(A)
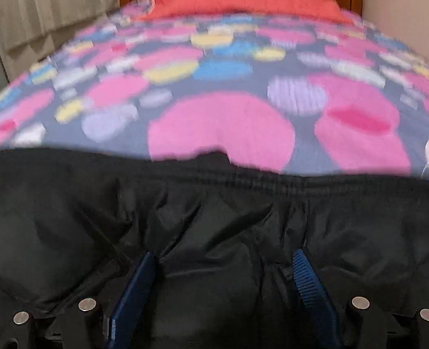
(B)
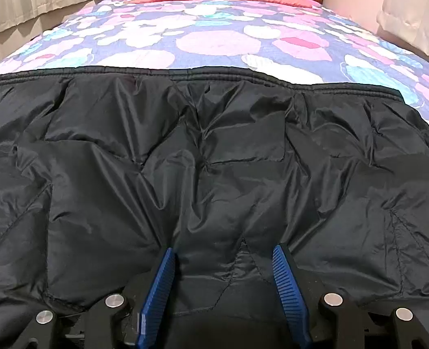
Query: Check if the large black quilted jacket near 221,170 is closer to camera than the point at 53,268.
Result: no
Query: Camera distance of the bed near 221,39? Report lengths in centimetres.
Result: 42.6
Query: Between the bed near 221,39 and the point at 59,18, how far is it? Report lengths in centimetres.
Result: 185.4
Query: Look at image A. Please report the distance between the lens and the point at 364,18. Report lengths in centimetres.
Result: 106.3
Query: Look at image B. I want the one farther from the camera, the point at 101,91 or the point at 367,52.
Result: point at 367,52
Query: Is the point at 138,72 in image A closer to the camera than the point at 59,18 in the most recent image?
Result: yes
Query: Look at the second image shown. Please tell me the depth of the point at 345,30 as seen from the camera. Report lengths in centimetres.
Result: 68.8
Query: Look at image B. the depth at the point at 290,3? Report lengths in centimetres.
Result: 98.9
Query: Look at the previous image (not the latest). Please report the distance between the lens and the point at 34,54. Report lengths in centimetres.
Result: 149.4
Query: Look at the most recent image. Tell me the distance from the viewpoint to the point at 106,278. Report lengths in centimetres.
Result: 9.8
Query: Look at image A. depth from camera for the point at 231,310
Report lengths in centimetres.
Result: 9.6
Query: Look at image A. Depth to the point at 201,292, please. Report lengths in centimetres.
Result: 10.3
